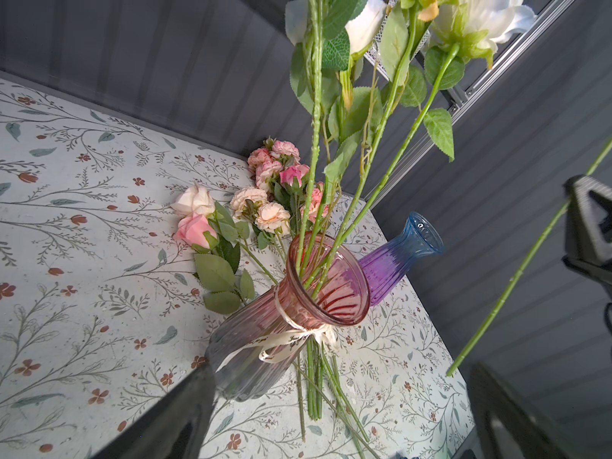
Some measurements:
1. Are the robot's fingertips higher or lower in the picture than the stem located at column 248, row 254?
In the picture, the robot's fingertips appear lower than the stem located at column 248, row 254.
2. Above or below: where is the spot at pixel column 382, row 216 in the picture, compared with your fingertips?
In the picture, the spot at pixel column 382, row 216 is above the fingertips.
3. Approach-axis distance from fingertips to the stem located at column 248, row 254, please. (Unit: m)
0.354 m ahead.
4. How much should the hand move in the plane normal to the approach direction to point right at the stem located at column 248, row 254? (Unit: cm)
Go 17.0 cm to the left and 16.6 cm down.
